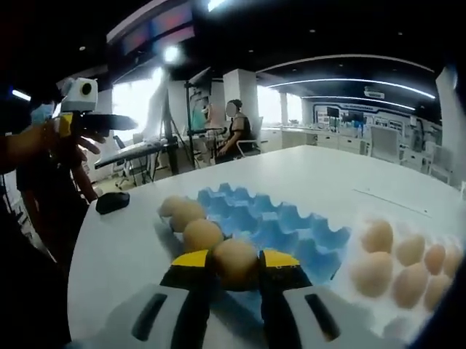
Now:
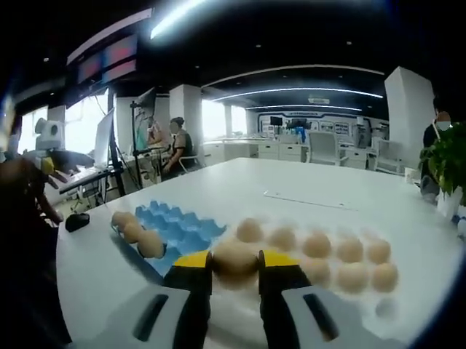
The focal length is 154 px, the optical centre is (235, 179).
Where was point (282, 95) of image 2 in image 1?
[338, 85]
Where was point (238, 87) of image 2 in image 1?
[293, 74]
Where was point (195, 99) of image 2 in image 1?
[250, 84]
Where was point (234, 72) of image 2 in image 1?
[289, 58]
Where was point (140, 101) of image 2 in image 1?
[194, 81]
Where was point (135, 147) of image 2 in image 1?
[191, 127]
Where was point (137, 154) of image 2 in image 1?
[192, 134]
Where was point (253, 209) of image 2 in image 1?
[351, 205]
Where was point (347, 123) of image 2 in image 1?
[401, 122]
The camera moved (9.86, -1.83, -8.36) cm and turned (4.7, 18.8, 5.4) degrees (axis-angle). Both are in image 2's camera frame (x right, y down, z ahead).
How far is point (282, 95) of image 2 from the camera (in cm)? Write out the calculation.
Same point in image 1: (338, 85)
Lens distortion: too large to triangulate
Depth ≈ 514.4 cm
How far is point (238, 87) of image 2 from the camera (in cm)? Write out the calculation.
Same point in image 1: (293, 74)
Lens distortion: too large to triangulate
Depth ≈ 442.1 cm
